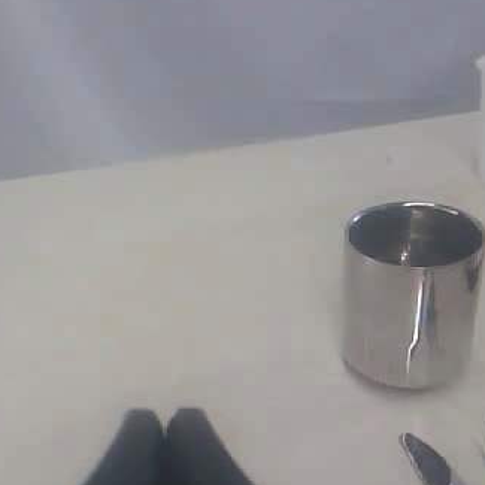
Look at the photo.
Operator: Moving sideways, through which edge could the cup leave the frame after the shorter trip: right or left?
Robot: right
Operator: Which half of the photo would you search to find the cup, right or left?
Robot: right
